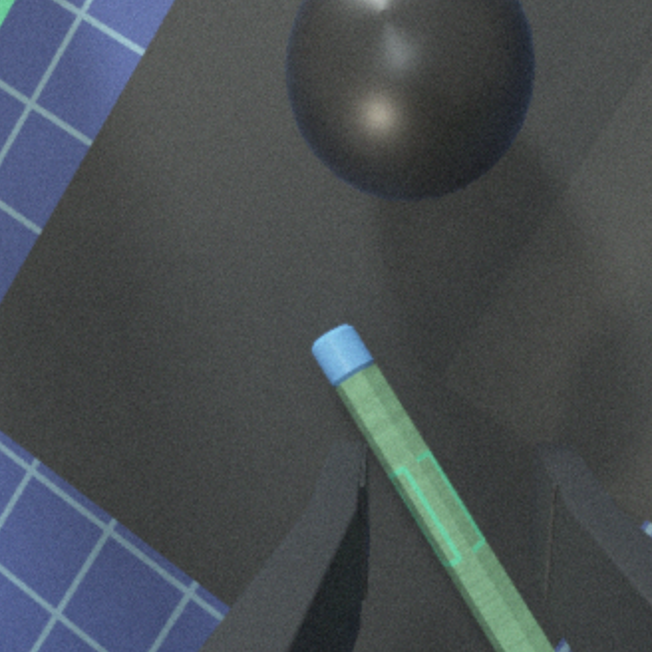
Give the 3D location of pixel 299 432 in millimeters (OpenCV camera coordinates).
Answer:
(-5, 22, 151)

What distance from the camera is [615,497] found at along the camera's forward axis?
0.132 metres

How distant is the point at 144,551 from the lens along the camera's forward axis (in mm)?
159

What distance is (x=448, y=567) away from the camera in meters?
0.134

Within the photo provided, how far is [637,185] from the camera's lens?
13.5cm

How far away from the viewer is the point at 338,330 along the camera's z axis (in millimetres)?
141

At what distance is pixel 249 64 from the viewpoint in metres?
0.158

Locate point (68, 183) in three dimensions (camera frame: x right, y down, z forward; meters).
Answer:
(-0.057, -0.032, 0.169)

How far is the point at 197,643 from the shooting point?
154mm

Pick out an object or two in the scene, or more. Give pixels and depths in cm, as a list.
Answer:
- pencil (454,535): 13.2 cm
- ball (410,66): 10.6 cm

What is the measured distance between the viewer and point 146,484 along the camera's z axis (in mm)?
160
